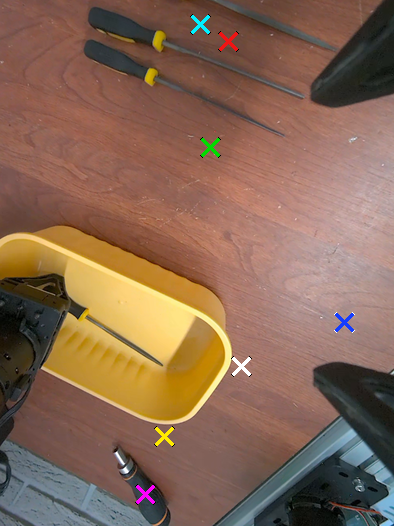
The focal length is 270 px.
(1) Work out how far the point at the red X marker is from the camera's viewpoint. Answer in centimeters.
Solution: About 20 centimeters from the camera.
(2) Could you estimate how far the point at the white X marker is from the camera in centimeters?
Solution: I'd say 35 centimeters.
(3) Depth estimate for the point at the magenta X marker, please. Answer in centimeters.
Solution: Estimated at 47 centimeters.
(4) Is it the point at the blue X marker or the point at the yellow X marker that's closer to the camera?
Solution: The closer one is the point at the blue X marker.
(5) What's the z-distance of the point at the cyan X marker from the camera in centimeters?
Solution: Around 20 centimeters.
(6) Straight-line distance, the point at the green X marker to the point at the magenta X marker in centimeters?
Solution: 53 centimeters
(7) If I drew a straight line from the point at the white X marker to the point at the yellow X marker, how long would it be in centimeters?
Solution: Somewhere around 18 centimeters.
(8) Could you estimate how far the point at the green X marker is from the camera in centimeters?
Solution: Looks like 24 centimeters.
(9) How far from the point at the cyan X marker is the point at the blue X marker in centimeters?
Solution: ~30 centimeters
